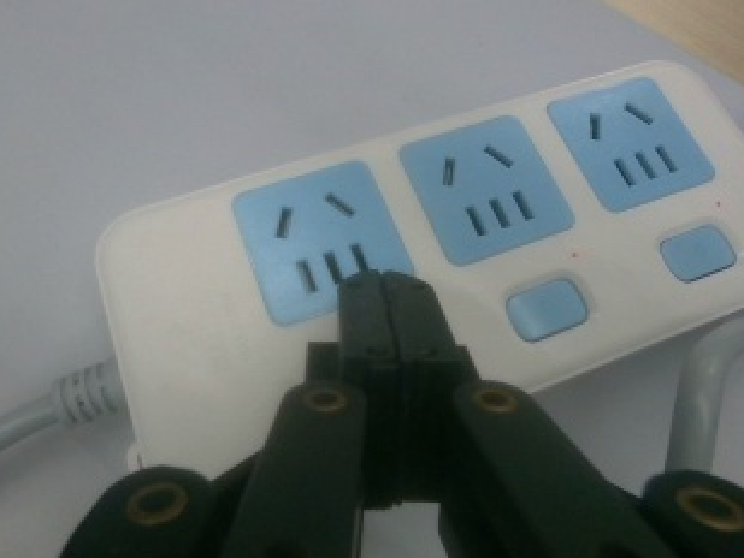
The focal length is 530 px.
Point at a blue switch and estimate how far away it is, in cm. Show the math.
Pixel: (545, 309)
Edge pixels: (538, 287), (555, 332)
Span in pixels = sqrt((555 - 538)^2 + (332 - 287)^2) = 48 px
True span ≈ 1.1 cm
Distance = focal length * true span / span in pixels = 530 * 1.1 / 48 = 12.1 cm
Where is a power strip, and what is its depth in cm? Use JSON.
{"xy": [588, 215], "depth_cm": 12.6}
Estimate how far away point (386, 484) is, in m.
0.081
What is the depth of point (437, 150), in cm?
13.0
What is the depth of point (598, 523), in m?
0.050
